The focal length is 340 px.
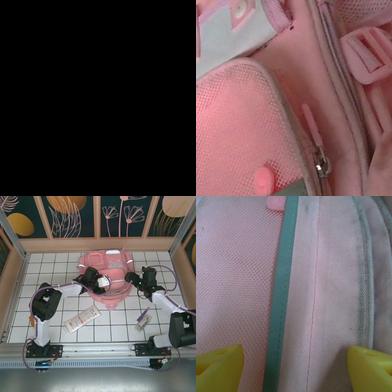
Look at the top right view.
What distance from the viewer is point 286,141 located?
0.185 m

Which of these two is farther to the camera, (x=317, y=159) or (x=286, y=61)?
(x=286, y=61)

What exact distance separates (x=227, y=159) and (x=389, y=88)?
109 millimetres

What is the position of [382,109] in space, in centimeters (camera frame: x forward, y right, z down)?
(18.6, 4.9, 0.7)

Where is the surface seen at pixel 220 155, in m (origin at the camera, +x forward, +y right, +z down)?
(0.216, -0.048, 0.038)

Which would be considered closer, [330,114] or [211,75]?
[330,114]

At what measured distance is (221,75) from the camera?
0.726ft

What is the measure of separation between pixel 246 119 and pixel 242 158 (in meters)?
0.024

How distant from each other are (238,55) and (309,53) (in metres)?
0.050

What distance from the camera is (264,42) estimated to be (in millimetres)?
229

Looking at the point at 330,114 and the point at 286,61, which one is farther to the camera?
the point at 286,61

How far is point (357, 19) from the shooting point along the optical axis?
0.729 ft

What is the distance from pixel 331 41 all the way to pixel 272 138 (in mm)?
71

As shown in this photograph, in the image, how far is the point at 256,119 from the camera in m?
0.201

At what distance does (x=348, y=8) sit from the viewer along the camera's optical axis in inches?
8.99

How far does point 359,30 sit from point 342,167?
0.082 metres

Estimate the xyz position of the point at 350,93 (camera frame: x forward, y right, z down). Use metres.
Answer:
(0.193, 0.032, -0.002)

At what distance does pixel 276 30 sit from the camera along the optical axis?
0.224m

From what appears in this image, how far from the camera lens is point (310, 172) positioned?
0.171m

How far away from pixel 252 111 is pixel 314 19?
71 mm

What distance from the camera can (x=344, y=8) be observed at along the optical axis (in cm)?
23.0
